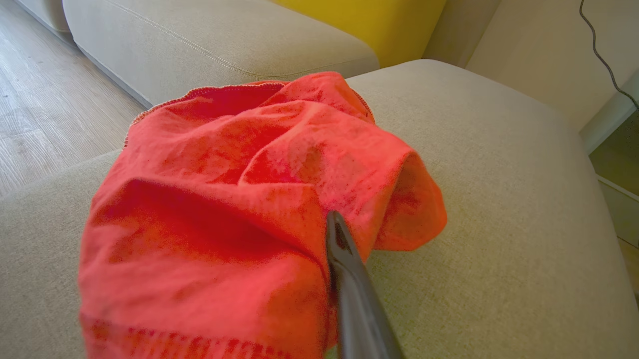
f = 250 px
Input: How much more distant from the viewpoint is the spot at x=512, y=69 than the spot at x=260, y=66?
Output: 529 mm more distance.
Input: Estimate how far the spot at x=212, y=70 lies from the spot at x=59, y=156 in the physical scene.
Output: About 545 mm apart.
Input: The spot at x=59, y=156 is how far from the camera?
Output: Maybe 657 mm.
Input: Identify the one closer to the camera: the spot at x=110, y=33 or the spot at x=212, y=70.
Output: It's the spot at x=212, y=70.
Input: The spot at x=589, y=36 — depth?
Output: About 836 mm from the camera.
